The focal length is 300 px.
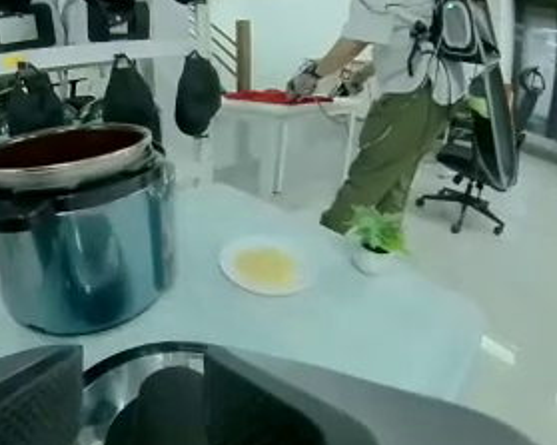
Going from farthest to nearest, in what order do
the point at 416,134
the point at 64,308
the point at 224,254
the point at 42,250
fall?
1. the point at 416,134
2. the point at 224,254
3. the point at 64,308
4. the point at 42,250

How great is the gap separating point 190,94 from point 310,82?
26.13 inches

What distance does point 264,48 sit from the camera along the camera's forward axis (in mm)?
4247

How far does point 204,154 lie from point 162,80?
43.9cm

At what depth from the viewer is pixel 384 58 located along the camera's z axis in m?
1.141

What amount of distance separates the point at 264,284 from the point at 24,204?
336 millimetres

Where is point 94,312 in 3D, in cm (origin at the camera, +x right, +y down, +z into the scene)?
(-18.7, 10.3, 27.6)

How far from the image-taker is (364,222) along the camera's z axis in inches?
19.21

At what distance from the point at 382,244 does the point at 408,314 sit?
0.104 m

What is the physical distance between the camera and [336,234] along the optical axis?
608 mm

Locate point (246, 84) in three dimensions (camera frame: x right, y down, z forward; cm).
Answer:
(-35.2, -196.1, 417.4)

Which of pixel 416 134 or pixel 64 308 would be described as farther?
pixel 416 134

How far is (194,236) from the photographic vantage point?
528 mm

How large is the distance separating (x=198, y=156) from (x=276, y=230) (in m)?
0.561

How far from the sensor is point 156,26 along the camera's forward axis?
0.911 metres

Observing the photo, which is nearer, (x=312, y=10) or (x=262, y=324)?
(x=262, y=324)

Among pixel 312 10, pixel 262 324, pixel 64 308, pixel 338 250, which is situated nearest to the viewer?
pixel 64 308

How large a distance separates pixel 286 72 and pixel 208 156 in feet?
12.073

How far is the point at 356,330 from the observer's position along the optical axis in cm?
40.3

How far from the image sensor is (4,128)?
59.8 cm

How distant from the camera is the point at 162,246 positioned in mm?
318

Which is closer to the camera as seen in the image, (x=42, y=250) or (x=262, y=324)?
(x=42, y=250)

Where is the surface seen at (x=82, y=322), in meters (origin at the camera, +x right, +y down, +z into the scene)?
(-0.201, 0.116, 0.273)
